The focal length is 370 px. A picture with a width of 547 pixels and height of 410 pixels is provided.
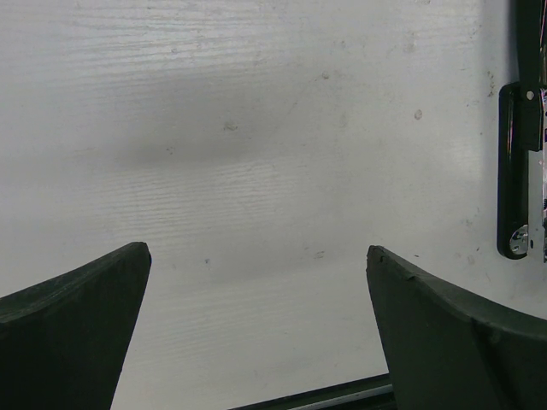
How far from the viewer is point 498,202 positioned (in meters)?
0.31

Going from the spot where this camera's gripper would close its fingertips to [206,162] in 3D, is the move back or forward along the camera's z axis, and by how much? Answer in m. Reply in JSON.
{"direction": "forward", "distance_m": 0.099}

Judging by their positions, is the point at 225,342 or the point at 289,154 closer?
the point at 289,154

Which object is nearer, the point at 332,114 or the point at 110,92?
the point at 110,92

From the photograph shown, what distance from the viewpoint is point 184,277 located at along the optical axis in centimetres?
27.1

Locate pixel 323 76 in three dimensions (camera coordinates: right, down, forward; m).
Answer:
(0.033, -0.085, 0.247)

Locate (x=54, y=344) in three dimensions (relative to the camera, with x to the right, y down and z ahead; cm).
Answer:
(-5.1, 3.2, 8.4)

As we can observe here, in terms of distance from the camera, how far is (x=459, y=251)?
0.32m

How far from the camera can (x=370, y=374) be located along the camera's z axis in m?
0.35

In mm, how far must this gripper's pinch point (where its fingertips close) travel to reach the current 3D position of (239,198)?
116

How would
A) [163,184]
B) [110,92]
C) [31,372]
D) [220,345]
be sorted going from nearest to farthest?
[31,372], [110,92], [163,184], [220,345]

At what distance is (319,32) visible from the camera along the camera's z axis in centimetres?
23.7

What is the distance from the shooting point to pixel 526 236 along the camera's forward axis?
31.3 centimetres

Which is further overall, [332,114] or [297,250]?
[297,250]

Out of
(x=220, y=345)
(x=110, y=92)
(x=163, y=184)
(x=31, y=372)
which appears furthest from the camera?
(x=220, y=345)

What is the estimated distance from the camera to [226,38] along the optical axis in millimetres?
226

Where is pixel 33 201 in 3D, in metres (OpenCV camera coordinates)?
(-0.152, -0.002, 0.231)

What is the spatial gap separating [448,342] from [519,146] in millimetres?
263

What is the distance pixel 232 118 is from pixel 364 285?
0.17 metres

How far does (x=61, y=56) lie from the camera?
210 millimetres

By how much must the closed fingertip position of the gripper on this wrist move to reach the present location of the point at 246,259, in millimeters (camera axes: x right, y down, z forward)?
(-14, 22, 128)

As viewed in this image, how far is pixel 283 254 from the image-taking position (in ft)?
0.93

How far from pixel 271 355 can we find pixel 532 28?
1.013 feet

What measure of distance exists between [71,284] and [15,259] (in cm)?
18.6

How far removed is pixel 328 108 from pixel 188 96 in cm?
9.4

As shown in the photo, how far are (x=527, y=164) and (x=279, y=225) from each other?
0.645ft

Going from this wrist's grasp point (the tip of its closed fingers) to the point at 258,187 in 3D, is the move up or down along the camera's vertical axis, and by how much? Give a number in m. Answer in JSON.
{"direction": "up", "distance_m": 0.031}
